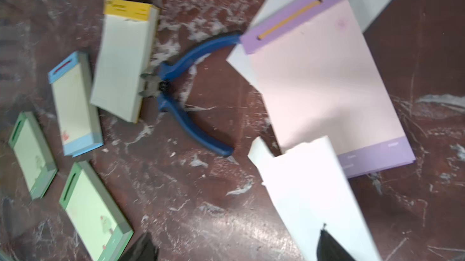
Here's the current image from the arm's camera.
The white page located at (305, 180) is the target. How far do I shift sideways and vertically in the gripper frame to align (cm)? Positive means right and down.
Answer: [5.9, 3.4]
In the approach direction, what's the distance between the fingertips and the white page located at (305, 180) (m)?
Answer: 0.078
